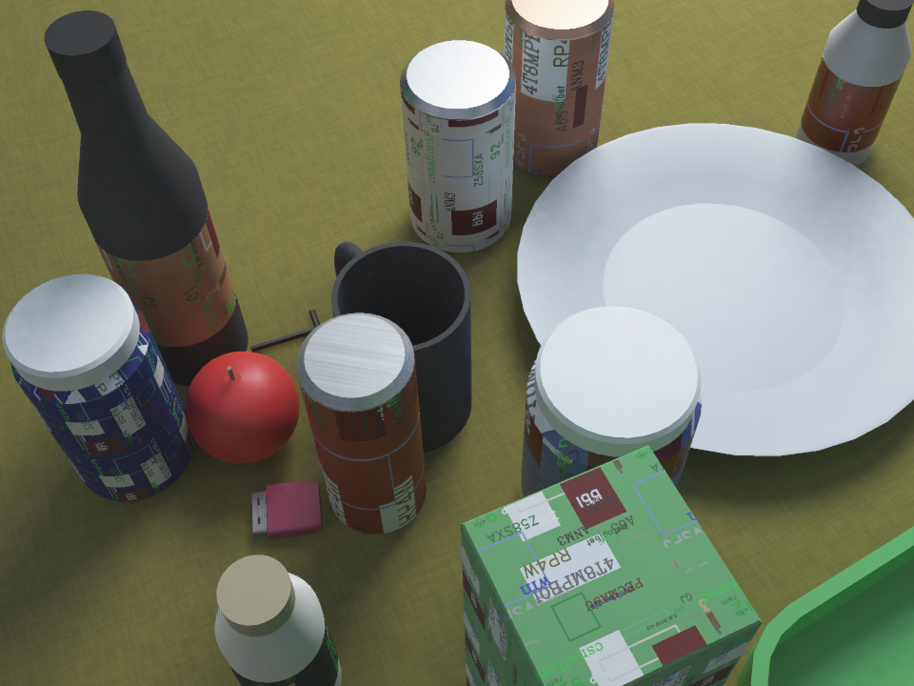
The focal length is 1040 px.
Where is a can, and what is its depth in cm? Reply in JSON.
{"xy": [459, 144], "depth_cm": 58.9}
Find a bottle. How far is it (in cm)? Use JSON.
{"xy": [858, 79], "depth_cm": 64.9}
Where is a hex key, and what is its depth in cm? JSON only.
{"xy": [289, 336], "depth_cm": 63.2}
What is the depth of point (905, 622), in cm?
52.3
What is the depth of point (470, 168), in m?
0.60
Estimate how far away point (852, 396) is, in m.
0.59
